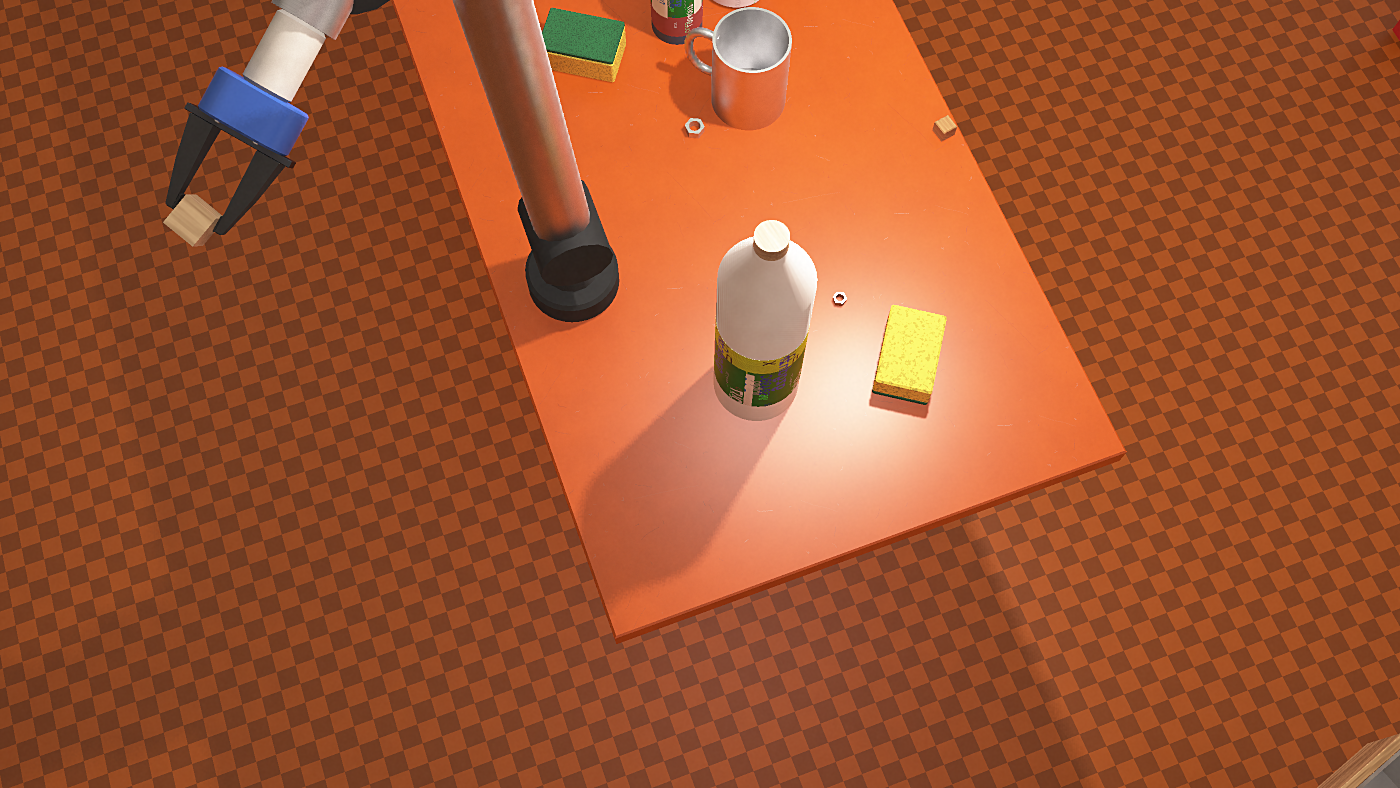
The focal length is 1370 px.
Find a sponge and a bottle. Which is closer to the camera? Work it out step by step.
Sponge: at (584, 44), depth ~ 152.7 cm
Bottle: at (762, 322), depth ~ 118.6 cm
Depths: 118.6 < 152.7
Closer: bottle
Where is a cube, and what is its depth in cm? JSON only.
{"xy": [944, 128], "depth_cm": 151.4}
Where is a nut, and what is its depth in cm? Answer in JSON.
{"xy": [697, 124], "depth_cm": 153.1}
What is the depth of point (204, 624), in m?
2.130
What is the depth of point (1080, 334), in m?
2.325
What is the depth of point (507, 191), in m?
1.502
